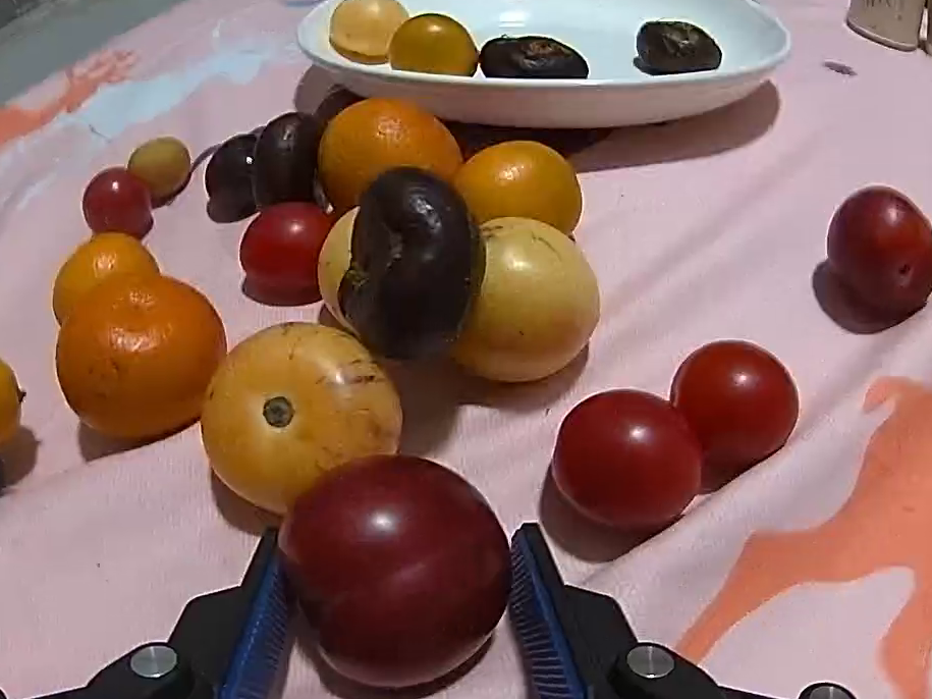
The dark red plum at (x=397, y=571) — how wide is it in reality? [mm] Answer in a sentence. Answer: My estimate is 36 mm.
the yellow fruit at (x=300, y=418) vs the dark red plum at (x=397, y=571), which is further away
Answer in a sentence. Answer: It would be the yellow fruit.
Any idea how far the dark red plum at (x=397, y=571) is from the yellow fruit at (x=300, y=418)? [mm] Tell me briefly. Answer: Just about 42 mm.
